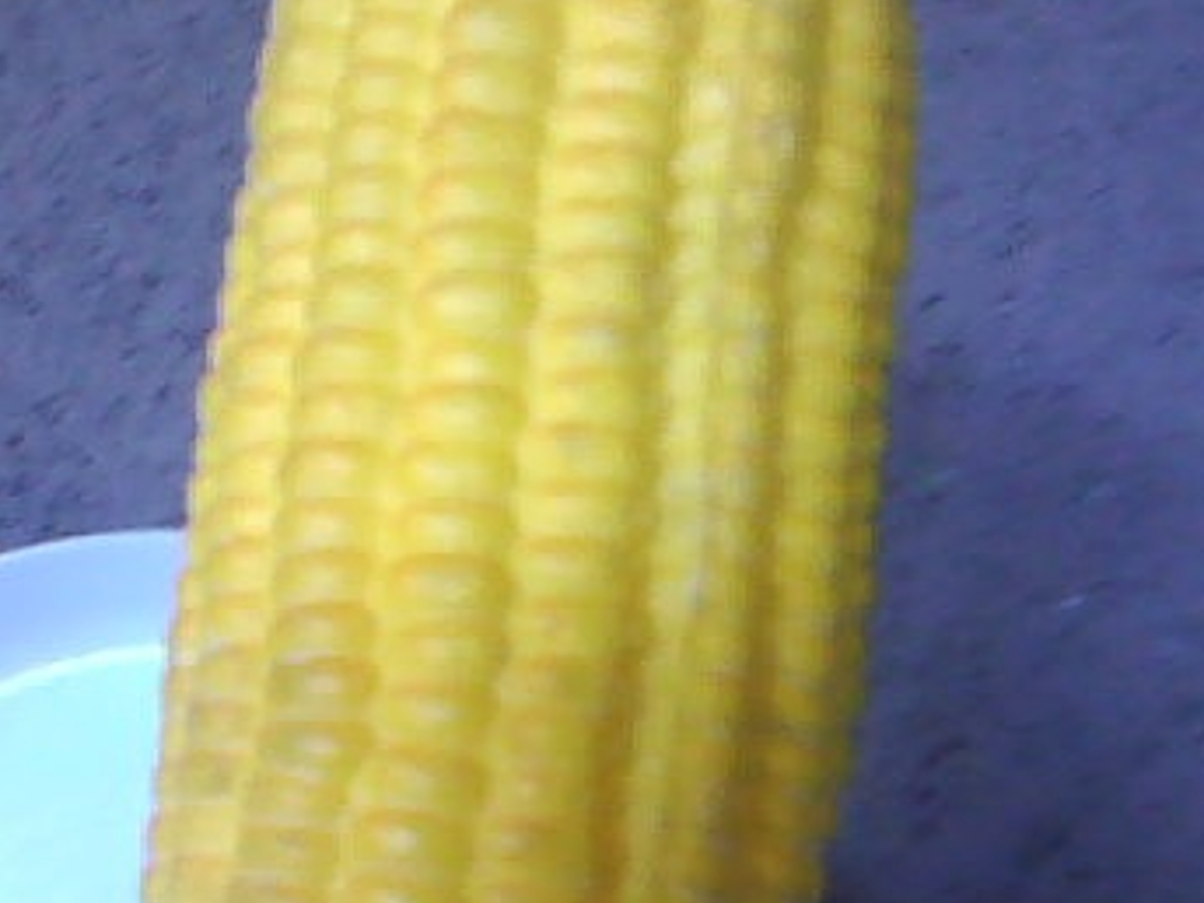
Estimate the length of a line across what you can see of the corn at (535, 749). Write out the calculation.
Actual size: about 4.0 cm
Edges: (167, 711), (846, 782)
Size in pixels = sqrt((846 - 167)^2 + (782 - 711)^2) = 683 px
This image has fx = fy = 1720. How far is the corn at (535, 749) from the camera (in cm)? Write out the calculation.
Distance from the camera = focal length * actual size / size in pixels = 1720 * 4.0 / 683 = 10.1 cm
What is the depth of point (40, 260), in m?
0.316
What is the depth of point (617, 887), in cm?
9.3
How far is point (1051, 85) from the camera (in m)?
0.301
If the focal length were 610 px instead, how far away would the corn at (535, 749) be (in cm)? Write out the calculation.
Distance from the camera = focal length * actual size / size in pixels = 610 * 4.0 / 683 = 3.6 cm
